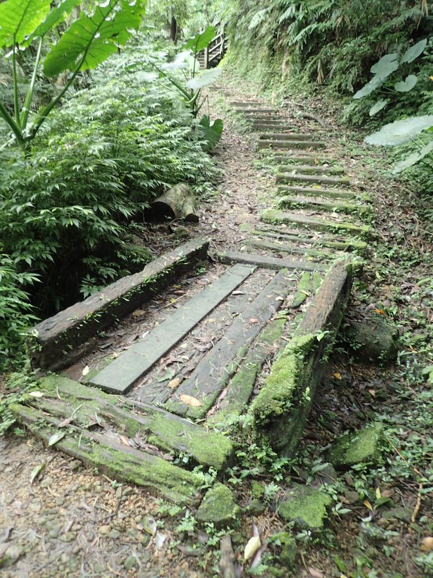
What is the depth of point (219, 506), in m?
1.813
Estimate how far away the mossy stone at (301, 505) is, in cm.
196.9
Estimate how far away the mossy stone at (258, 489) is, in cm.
203.5
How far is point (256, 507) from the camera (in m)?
1.931
